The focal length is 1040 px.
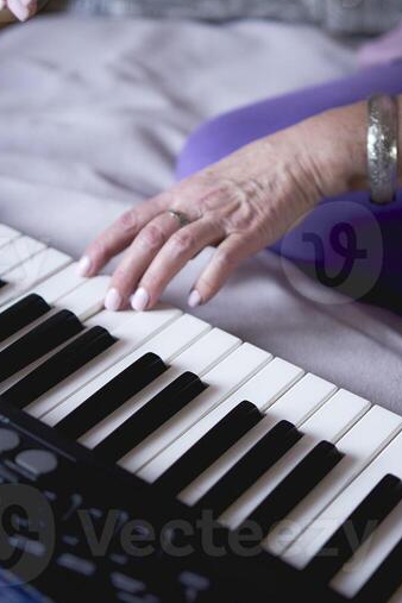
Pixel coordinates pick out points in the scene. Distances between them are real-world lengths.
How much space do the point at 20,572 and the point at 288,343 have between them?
44 cm

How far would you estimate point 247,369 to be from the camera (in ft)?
2.82

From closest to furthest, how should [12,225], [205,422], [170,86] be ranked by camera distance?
[205,422]
[12,225]
[170,86]

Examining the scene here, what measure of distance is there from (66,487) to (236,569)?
13 centimetres

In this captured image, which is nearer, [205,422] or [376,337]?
[205,422]

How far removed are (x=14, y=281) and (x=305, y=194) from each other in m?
0.29

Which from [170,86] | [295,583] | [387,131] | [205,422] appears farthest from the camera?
[170,86]

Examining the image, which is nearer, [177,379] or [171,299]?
[177,379]

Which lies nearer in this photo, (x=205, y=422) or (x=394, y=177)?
(x=205, y=422)

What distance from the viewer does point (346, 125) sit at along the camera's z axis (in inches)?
40.0

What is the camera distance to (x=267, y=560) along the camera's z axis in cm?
67

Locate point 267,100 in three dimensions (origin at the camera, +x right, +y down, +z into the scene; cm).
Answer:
(8, -26, 131)

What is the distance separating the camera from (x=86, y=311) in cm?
92

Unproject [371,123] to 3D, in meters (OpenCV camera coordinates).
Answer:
(0.17, -0.18, 1.01)

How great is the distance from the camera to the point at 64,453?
733mm

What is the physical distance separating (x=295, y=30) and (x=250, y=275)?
680 mm

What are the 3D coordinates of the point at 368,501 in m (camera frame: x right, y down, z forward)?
(0.12, 0.14, 0.74)

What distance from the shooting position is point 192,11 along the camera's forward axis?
1692mm

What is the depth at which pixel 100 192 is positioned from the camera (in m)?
1.28

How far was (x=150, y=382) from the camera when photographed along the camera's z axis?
2.75 feet

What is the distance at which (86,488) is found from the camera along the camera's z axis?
2.31 ft

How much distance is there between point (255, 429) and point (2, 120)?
0.78m

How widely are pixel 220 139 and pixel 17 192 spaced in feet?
0.83
